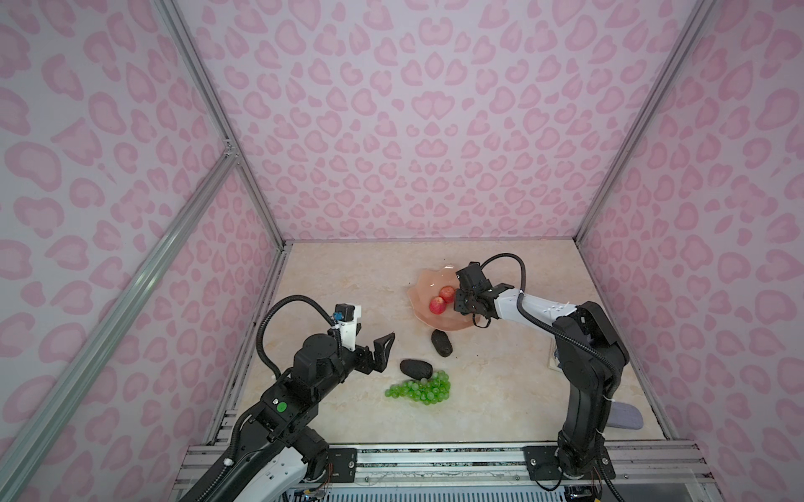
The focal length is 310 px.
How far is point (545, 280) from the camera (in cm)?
111.0
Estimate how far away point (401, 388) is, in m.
0.84
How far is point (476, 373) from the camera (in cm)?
90.1
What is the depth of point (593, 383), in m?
0.50
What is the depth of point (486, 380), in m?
0.89
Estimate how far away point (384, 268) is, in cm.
115.1
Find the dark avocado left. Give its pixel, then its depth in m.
(417, 370), 0.856 m
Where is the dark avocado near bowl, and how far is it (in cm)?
(440, 340), 91.4 cm
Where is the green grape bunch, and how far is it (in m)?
(435, 388), 0.812 m
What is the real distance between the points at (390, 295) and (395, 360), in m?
0.24
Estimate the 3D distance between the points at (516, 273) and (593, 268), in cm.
32.3
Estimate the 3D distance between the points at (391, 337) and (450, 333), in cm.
32.5
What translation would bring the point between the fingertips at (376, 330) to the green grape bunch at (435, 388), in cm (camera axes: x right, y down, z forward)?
14.2, 16.8, 8.7
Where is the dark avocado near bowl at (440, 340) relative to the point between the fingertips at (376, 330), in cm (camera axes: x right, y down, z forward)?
16.3, 6.7, 18.9
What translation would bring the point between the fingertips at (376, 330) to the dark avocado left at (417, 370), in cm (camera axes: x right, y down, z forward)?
9.7, 13.5, 13.1
